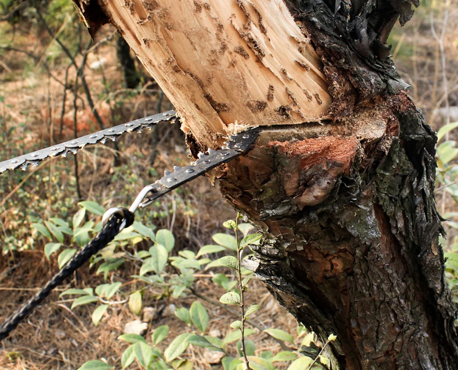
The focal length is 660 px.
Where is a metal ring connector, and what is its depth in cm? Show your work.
Location: (131, 208)
Endpoints: (103, 225), (154, 188)
Size in the image = √((154 - 103)² + (225 - 188)²) = 63 px
Actual size ≈ 4.0 cm
Distance = focal length · actual size / size in the image = 660 · 4.0 / 63 = 41.9 cm
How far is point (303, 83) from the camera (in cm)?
48.4
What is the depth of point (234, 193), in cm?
48.7
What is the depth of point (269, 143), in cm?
47.0
